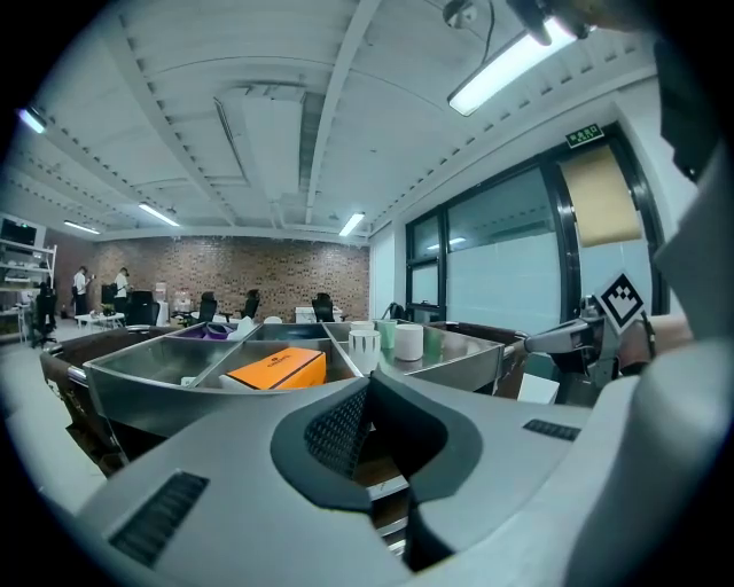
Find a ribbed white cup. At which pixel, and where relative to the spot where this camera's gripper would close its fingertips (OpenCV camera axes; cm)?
(362, 341), offset (-2.6, 6.1, 28.7)

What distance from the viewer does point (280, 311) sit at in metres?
3.777

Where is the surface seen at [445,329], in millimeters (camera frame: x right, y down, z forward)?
(382, 191, 835)

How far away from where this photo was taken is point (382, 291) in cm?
387.7

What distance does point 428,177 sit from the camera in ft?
7.344

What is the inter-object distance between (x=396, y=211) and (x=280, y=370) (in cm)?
343.6

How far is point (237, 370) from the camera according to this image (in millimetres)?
195

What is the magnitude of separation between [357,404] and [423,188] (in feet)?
9.673

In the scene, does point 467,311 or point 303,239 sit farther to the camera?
point 303,239

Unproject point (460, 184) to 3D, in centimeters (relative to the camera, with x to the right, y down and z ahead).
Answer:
(123.1, -148.8, 199.9)

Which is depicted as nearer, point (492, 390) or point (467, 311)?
point (492, 390)

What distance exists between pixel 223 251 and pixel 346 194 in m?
3.093

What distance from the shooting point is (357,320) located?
178.96 inches

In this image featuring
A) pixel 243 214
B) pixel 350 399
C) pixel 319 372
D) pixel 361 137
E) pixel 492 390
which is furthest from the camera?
pixel 243 214

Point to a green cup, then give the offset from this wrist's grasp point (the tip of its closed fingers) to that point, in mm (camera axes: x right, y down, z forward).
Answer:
[388, 334], offset (53, 92, 478)

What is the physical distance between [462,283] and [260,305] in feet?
13.360

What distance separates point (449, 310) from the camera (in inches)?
99.88

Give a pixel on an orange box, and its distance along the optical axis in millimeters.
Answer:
(275, 368), 221 millimeters

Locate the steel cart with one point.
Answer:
(150, 385)

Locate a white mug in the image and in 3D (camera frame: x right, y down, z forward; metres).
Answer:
(410,341), at (0.111, 0.138, 0.473)

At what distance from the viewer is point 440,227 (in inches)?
103.37

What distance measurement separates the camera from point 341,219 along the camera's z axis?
3.834 m
